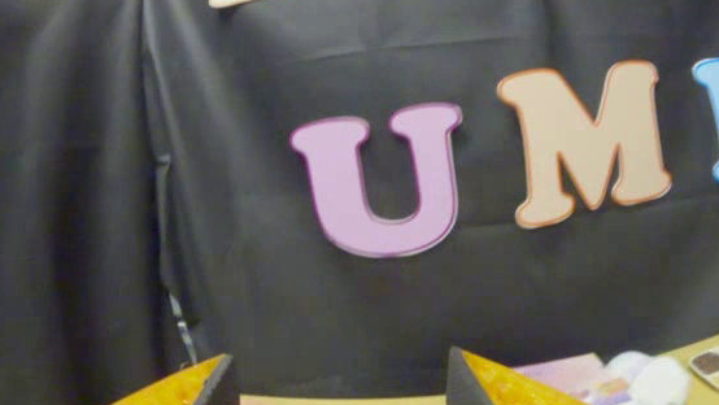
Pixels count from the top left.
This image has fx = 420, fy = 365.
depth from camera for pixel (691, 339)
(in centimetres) 70.6 cm
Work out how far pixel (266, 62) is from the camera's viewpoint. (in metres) 0.831 m
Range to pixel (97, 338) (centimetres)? 66.4 cm
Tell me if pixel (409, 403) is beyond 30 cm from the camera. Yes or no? yes
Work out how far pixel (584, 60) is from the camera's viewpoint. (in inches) 28.4 in
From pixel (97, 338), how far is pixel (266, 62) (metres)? 0.722 m
